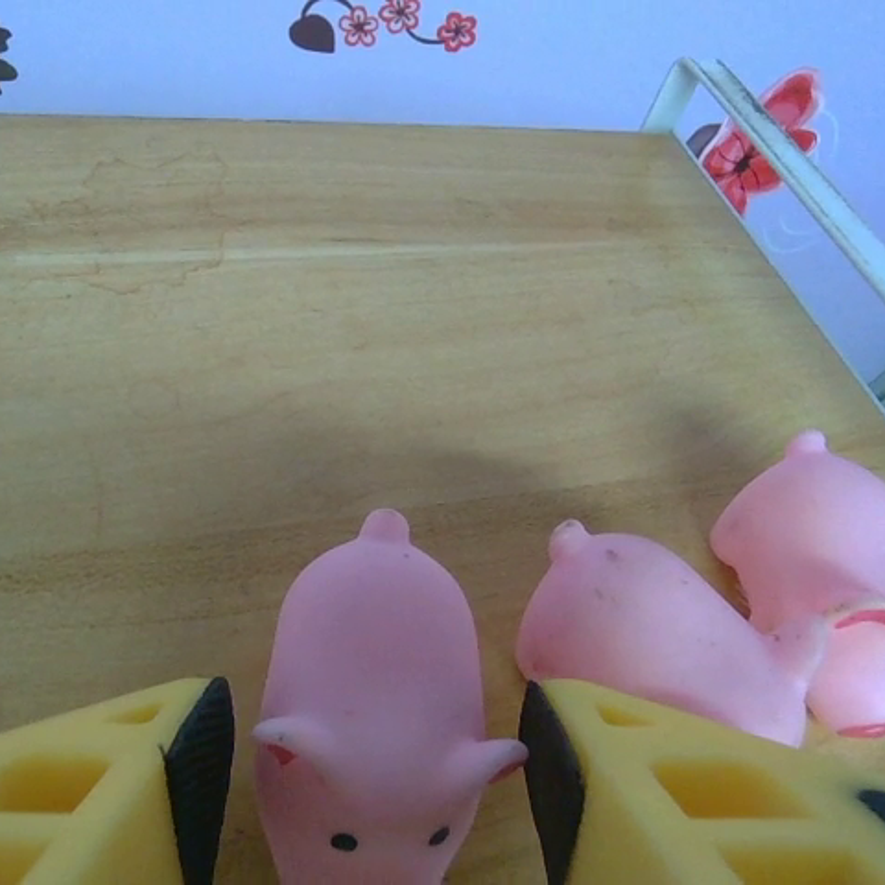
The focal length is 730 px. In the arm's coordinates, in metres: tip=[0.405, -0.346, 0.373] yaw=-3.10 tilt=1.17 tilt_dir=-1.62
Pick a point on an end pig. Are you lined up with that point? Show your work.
End pig: at (841, 590)
Spot straight below the gripper: (379, 668)
Offset right in the image: about 0.072 m
Offset up in the image: about 0.016 m
Image right, in the arm's axes = (cos(yaw), sin(yaw)) = (cos(-3.10), sin(-3.10)) = (-0.999, -0.042)
Image up, in the arm's axes = (-sin(yaw), cos(yaw)) = (0.042, -0.999)
Move = offset right * image right + offset up * image up = 0.072 * (-0.999, -0.042) + 0.016 * (0.042, -0.999) = (-0.071, -0.019) m
New position = tip + move = (0.405, -0.346) + (-0.071, -0.019) = (0.334, -0.365) m
Distance to move = sqrt((-0.071)^2 + (-0.019)^2) = 0.073 m
Lined up (within 0.02 m)? 0.073 >= 0.02, so no
